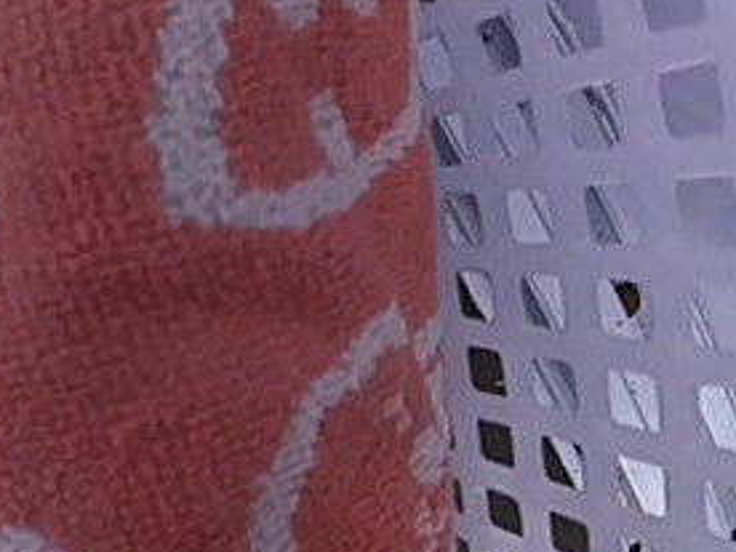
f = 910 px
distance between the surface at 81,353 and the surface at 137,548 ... 0.018 meters.
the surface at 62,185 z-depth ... 0.074 meters.
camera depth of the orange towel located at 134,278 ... 0.076 meters.
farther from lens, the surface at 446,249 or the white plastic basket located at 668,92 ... The surface at 446,249.
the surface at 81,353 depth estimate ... 0.076 meters.
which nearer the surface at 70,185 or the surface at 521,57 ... The surface at 70,185.
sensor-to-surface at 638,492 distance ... 0.098 meters.
